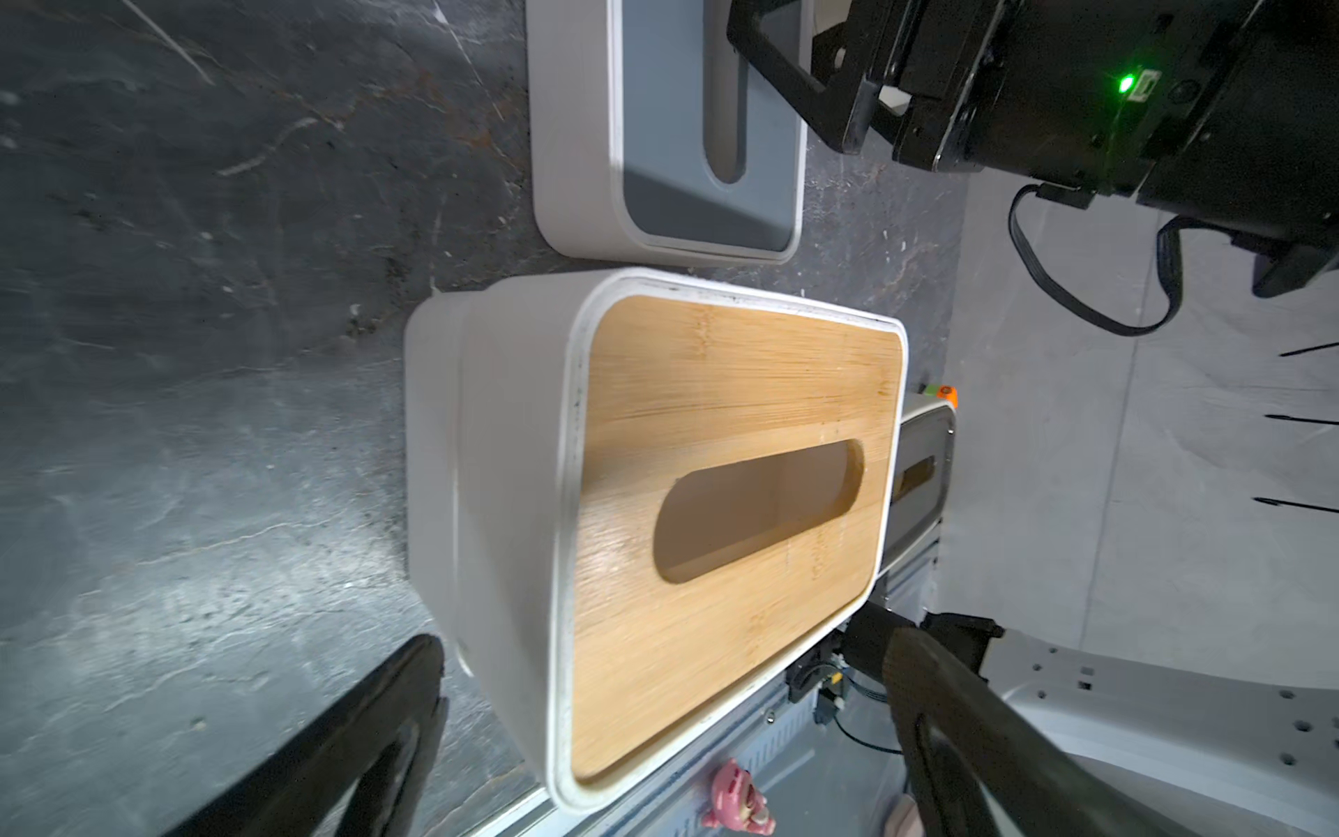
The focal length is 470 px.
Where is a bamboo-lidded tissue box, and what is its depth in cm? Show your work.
Pixel: (653, 425)
Edge pixels: (656, 270), (656, 767)
Size in pixels = 767 - 270 = 497 px
True size ≈ 12.0 cm
Distance from the camera = focal length * true size / size in pixels = 470 * 12.0 / 497 = 11.3 cm
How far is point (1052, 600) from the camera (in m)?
0.60
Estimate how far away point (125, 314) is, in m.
0.13
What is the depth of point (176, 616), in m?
0.14
